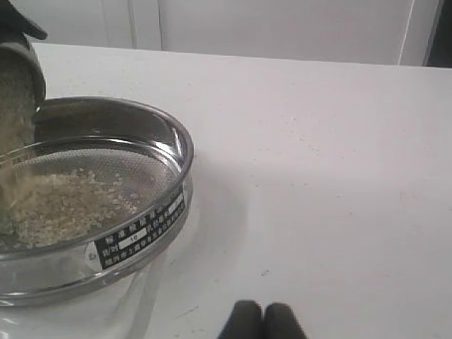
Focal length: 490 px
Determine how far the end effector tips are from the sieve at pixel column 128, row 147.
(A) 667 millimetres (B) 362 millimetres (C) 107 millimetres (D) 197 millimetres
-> B
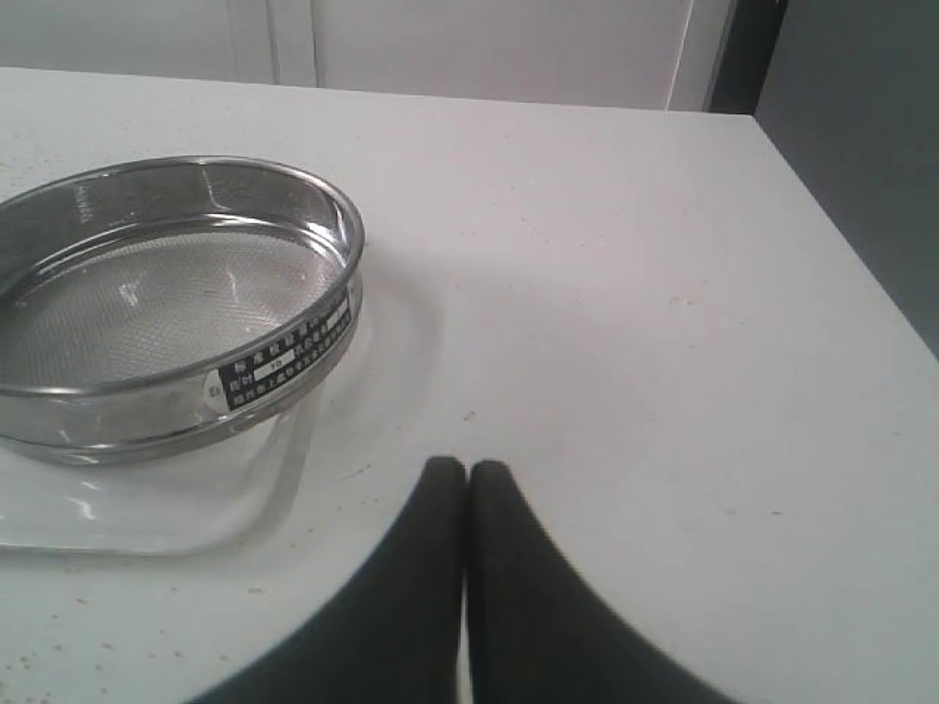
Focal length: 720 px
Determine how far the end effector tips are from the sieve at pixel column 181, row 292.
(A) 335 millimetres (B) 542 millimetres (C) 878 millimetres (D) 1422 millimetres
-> A
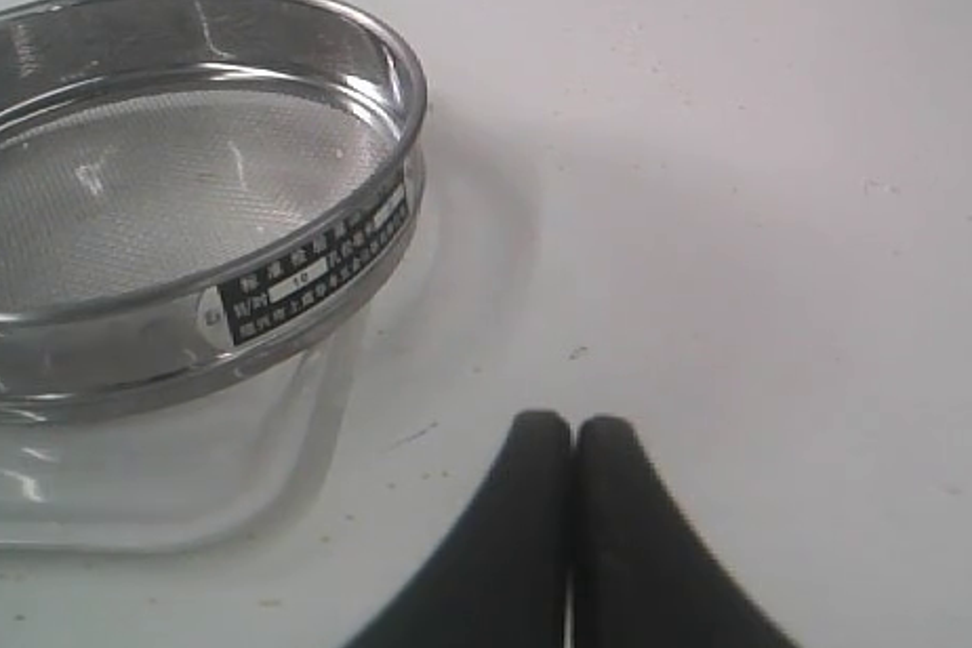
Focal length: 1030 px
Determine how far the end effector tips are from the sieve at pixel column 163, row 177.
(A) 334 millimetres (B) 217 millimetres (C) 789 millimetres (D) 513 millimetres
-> A
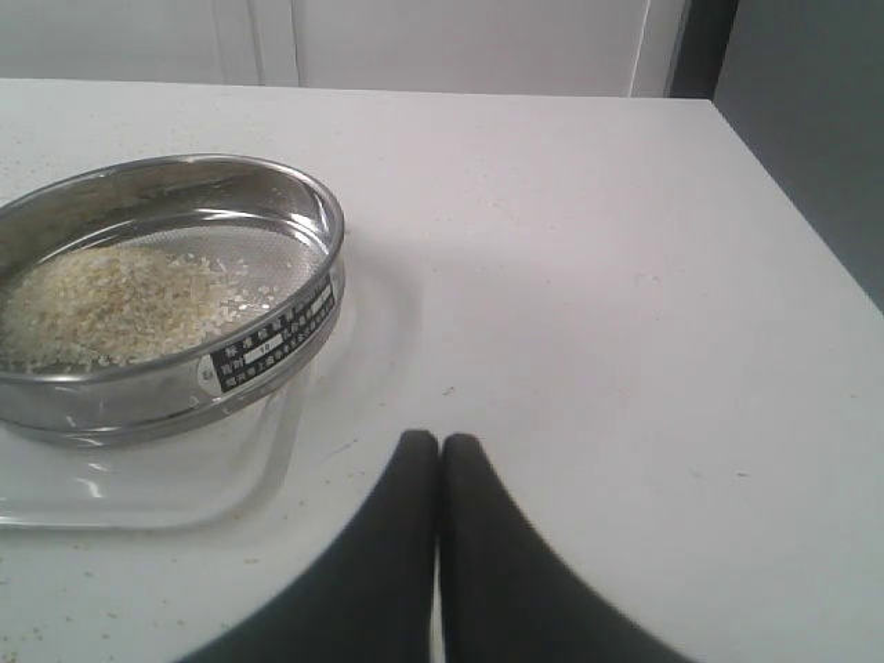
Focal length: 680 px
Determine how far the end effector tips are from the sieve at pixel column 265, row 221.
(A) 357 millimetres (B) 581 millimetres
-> A
